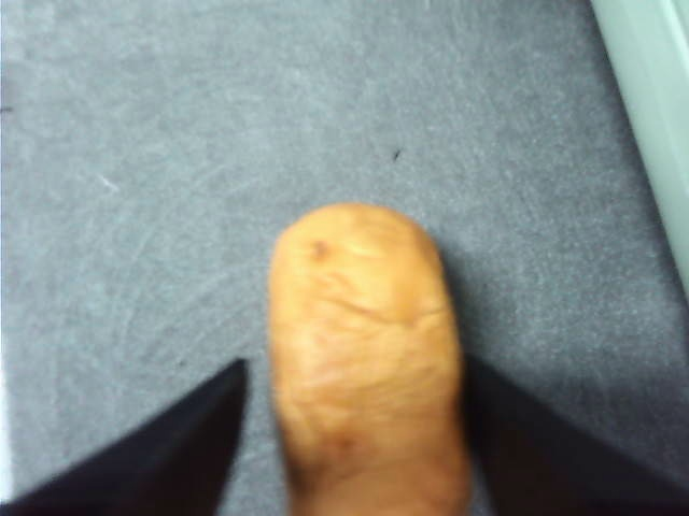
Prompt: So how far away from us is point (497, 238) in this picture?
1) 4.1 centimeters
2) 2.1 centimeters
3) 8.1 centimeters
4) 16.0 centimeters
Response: 4

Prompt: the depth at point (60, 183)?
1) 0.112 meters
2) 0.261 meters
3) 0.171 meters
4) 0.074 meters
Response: 3

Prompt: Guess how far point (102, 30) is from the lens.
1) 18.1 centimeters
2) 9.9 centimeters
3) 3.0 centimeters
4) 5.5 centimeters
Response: 1

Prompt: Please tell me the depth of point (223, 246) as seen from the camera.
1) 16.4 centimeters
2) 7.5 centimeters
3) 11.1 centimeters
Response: 1

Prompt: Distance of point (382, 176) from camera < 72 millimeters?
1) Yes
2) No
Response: 2

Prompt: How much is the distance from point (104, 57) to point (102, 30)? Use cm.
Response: 1.1 centimeters

